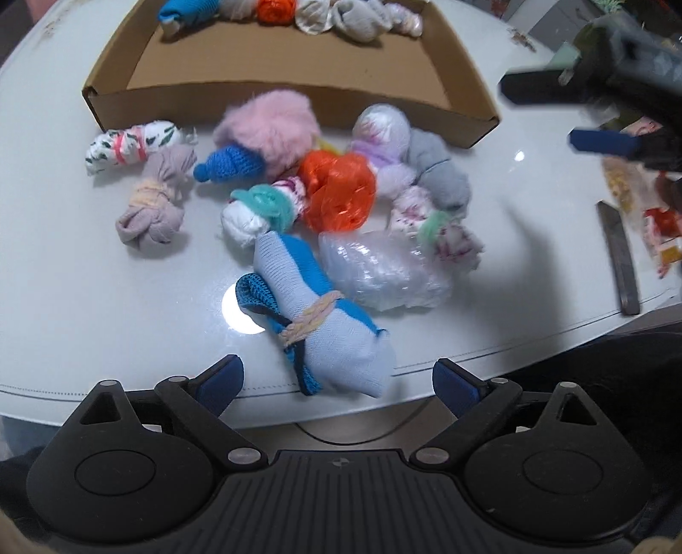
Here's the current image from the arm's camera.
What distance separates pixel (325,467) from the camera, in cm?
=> Approximately 6 centimetres
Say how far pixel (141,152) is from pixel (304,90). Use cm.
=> Approximately 11 centimetres
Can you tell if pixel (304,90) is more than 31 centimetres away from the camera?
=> No
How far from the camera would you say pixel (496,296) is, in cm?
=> Approximately 23 centimetres
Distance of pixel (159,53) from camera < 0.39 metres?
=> Yes
